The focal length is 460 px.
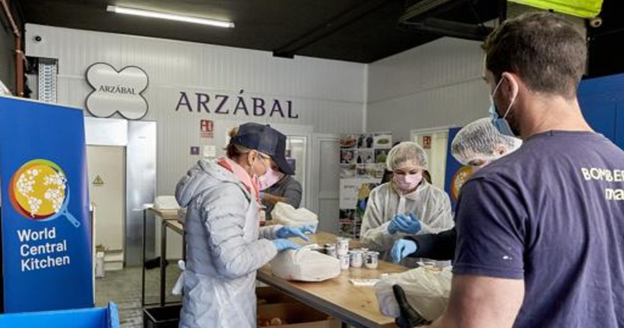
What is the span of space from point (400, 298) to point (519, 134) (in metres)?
0.65

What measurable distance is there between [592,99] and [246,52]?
17.4 feet

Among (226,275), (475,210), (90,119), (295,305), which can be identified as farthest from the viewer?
(90,119)

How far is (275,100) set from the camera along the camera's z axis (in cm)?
779

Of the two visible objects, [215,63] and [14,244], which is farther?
[215,63]

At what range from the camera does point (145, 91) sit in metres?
6.91

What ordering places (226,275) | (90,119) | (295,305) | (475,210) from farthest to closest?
1. (90,119)
2. (295,305)
3. (226,275)
4. (475,210)

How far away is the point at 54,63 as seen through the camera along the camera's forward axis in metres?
6.09

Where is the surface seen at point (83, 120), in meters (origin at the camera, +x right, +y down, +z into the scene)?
(-1.71, -0.32, 3.50)

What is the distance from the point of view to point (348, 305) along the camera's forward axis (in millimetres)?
1763

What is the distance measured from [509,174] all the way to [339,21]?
5.41m

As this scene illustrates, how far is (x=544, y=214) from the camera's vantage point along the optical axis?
0.86m

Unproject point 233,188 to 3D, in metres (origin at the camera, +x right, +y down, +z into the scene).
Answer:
(-0.32, 0.10, 1.92)

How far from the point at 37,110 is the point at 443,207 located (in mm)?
2764

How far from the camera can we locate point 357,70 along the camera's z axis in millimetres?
8385

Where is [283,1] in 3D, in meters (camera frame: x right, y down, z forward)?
(-0.32, -1.86, 5.28)

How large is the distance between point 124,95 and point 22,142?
388 centimetres

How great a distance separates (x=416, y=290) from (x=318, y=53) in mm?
6711

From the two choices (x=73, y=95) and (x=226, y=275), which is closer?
(x=226, y=275)

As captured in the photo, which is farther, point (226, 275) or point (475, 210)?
point (226, 275)

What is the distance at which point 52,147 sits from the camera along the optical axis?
325cm

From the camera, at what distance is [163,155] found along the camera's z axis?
7.09m

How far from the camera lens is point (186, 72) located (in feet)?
23.6
